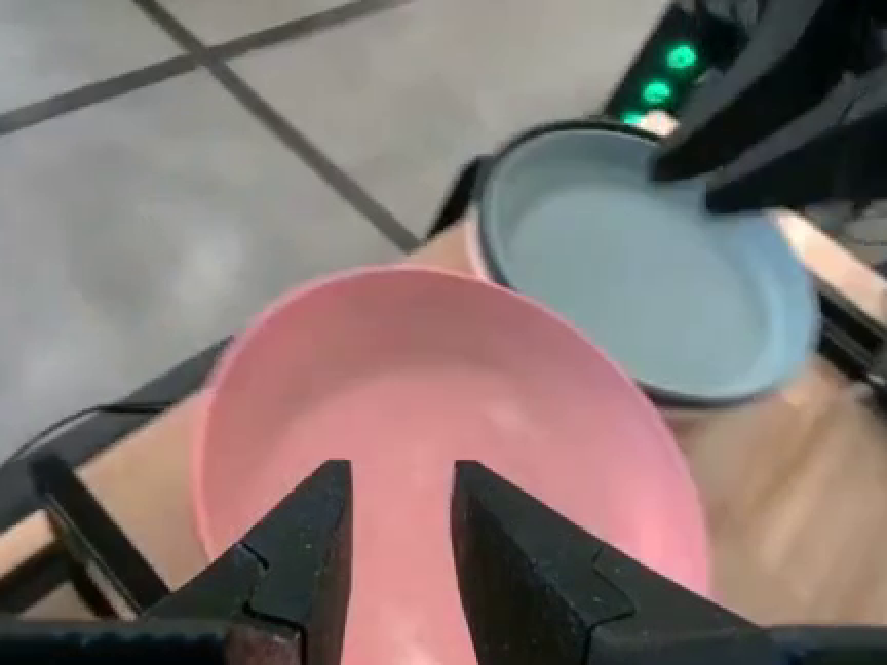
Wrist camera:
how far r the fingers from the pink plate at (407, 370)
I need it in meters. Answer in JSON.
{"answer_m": 0.21}
